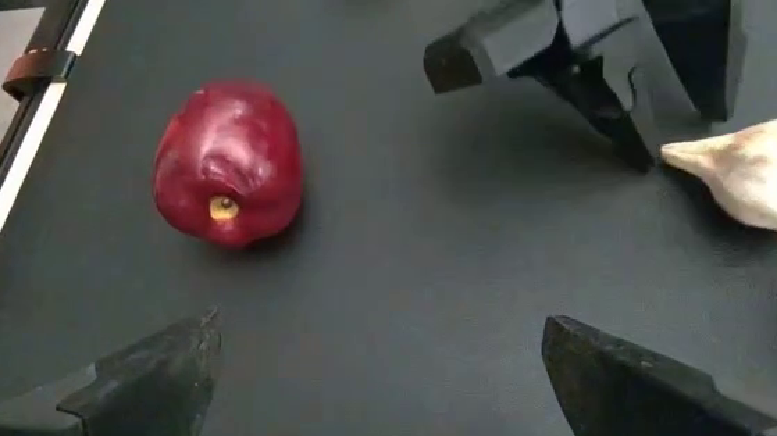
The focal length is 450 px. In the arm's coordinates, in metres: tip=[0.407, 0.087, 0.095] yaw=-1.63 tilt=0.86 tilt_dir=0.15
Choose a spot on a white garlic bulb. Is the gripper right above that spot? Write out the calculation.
White garlic bulb: at (738, 161)
Where the gripper would land: (425, 397)
Error right in the picture ≈ 0.138 m
Error up in the picture ≈ 0.086 m
Picture right, in the arm's axes = (cos(yaw), sin(yaw)) = (cos(-1.63), sin(-1.63)) = (-0.059, -0.998)
Picture up, in the arm's axes = (-sin(yaw), cos(yaw)) = (0.998, -0.059)
Move = error right * picture right + error up * picture up = 0.138 * (-0.059, -0.998) + 0.086 * (0.998, -0.059) = (0.078, -0.143) m
New position = tip + move = (0.407, 0.087) + (0.078, -0.143) = (0.485, -0.056) m
Length of the move = sqrt(0.078^2 + (-0.143)^2) = 0.163 m
Lined up (within 0.02 m)? 0.163 >= 0.02, so no
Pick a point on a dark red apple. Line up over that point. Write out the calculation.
Dark red apple: at (228, 154)
Where the gripper would land: (425, 397)
Error right in the picture ≈ -0.071 m
Error up in the picture ≈ 0.091 m
Picture right, in the arm's axes = (cos(yaw), sin(yaw)) = (cos(-1.63), sin(-1.63)) = (-0.059, -0.998)
Picture up, in the arm's axes = (-sin(yaw), cos(yaw)) = (0.998, -0.059)
Move = error right * picture right + error up * picture up = -0.071 * (-0.059, -0.998) + 0.091 * (0.998, -0.059) = (0.095, 0.065) m
New position = tip + move = (0.407, 0.087) + (0.095, 0.065) = (0.502, 0.152) m
Length of the move = sqrt(0.095^2 + 0.065^2) = 0.115 m
Already lined up (within 0.02 m)? 0.115 >= 0.02, so no
